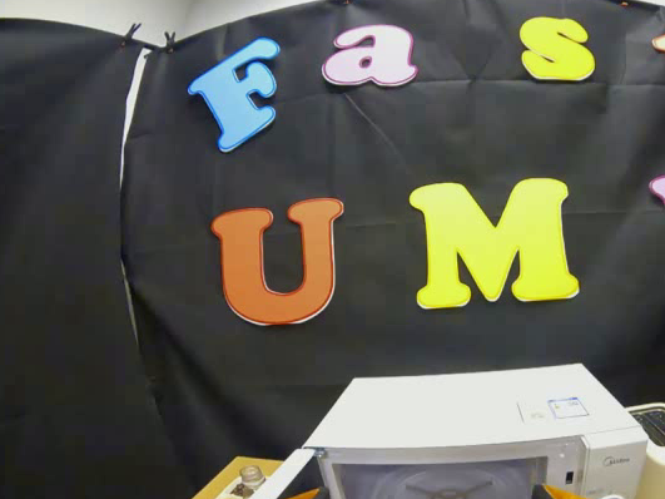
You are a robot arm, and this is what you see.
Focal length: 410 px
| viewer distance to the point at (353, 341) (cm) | 79 |
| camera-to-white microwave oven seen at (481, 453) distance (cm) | 33 |
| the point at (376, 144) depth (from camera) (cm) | 84 |
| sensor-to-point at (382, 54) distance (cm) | 85 |
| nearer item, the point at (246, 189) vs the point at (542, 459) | point at (542, 459) |
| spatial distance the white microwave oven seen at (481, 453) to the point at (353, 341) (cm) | 47 |
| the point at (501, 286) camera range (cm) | 74 |
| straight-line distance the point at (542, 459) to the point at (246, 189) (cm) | 81 |
